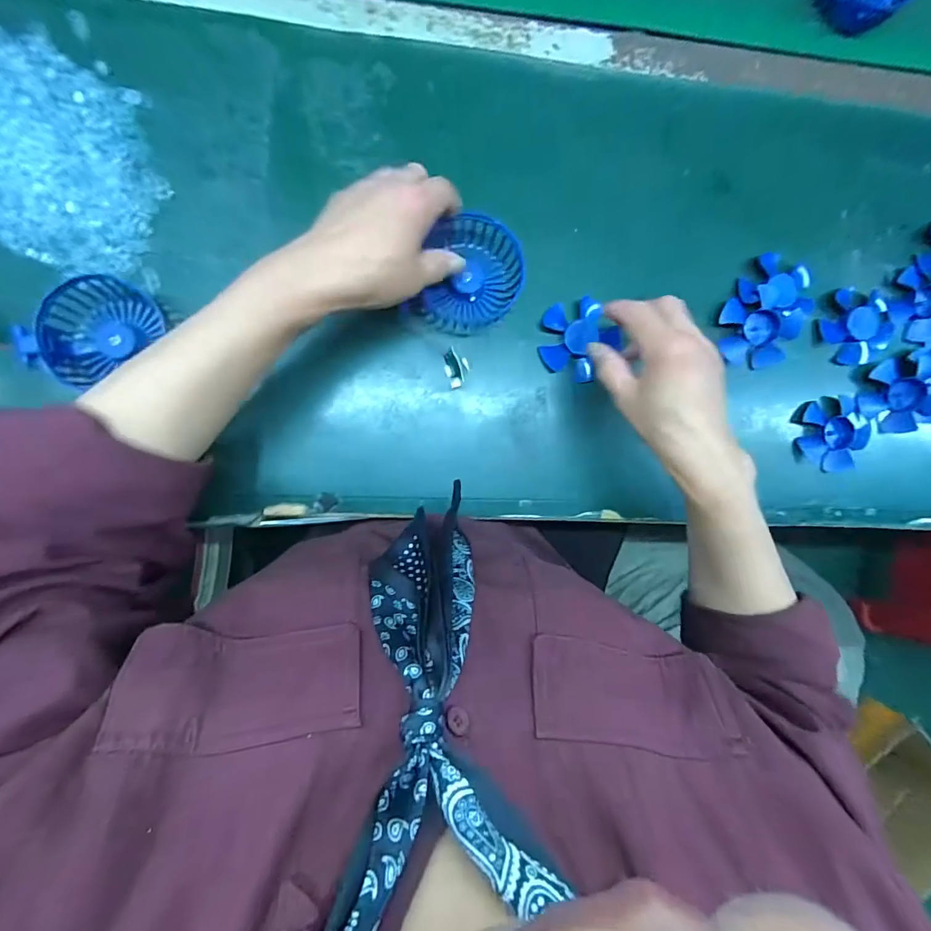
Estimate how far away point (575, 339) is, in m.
0.38
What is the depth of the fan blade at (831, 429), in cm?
42.8
